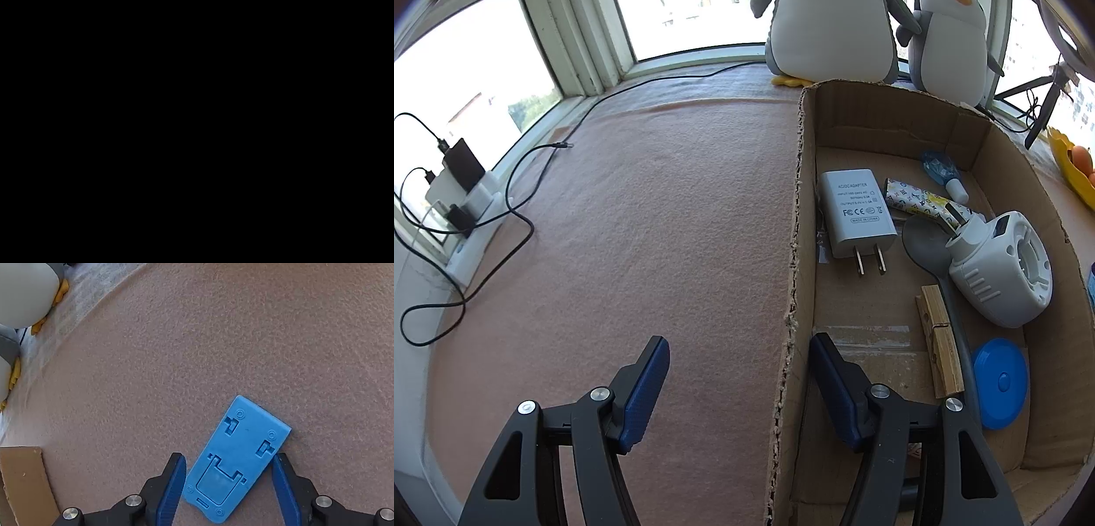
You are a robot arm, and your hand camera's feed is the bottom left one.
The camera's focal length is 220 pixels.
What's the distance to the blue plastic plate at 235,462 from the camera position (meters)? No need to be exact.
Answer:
0.13 m
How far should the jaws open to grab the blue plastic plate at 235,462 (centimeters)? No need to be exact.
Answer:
4 cm
